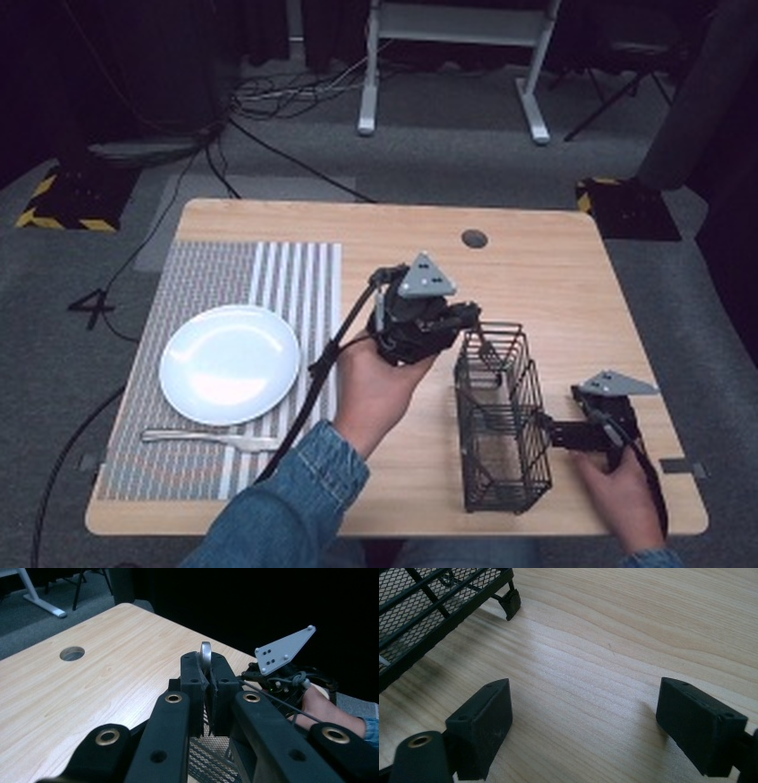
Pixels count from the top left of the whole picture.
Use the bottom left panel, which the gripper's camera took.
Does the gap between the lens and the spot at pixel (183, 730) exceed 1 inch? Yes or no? Yes.
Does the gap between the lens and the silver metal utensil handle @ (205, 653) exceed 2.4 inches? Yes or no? Yes.
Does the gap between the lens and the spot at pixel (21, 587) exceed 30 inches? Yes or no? Yes.
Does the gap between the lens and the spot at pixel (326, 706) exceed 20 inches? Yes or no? No.
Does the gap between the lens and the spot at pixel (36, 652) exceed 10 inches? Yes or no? Yes.
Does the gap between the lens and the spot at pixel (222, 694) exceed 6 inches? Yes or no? No.
